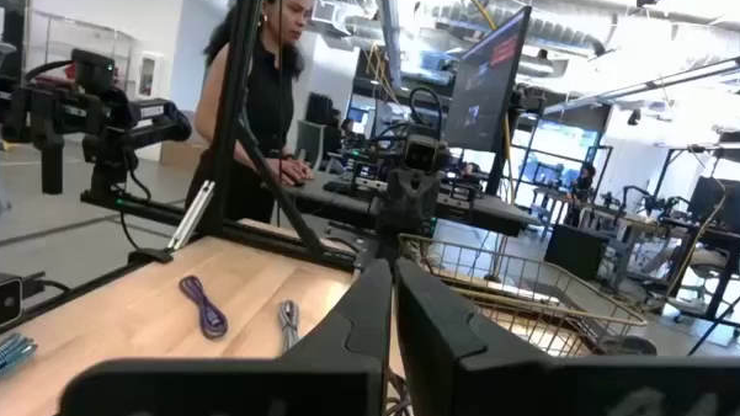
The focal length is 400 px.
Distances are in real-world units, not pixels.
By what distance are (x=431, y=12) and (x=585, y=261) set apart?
3.672m

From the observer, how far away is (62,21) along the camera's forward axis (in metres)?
4.599

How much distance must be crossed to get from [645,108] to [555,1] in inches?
77.54

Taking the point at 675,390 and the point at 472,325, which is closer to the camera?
the point at 675,390

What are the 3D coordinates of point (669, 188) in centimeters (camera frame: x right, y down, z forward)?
(382.0, -24.4, 521.4)

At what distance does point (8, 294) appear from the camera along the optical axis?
1.227 feet

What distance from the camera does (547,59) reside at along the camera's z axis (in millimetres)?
5585

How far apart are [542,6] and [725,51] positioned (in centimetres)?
209.4

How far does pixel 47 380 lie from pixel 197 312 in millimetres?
179

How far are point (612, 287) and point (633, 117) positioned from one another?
2313mm

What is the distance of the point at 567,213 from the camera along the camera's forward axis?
18.364ft

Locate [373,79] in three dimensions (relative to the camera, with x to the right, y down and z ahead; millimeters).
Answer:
(47, -1785, 5567)

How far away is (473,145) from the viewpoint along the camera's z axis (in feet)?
3.944

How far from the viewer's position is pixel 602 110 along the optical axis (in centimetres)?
558.6

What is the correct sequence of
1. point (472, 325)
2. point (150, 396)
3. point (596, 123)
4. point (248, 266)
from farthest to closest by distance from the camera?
point (596, 123), point (248, 266), point (472, 325), point (150, 396)

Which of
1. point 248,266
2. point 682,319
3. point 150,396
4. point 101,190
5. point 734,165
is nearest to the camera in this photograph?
point 150,396

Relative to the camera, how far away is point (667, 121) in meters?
5.289

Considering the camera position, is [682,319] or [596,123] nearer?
[682,319]

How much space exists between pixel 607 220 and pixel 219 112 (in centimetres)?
569.5

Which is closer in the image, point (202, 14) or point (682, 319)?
point (682, 319)

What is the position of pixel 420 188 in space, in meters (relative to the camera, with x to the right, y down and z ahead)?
(0.072, -0.028, 0.586)

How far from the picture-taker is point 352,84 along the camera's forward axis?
5.696m

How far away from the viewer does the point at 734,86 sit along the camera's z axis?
16.580 feet
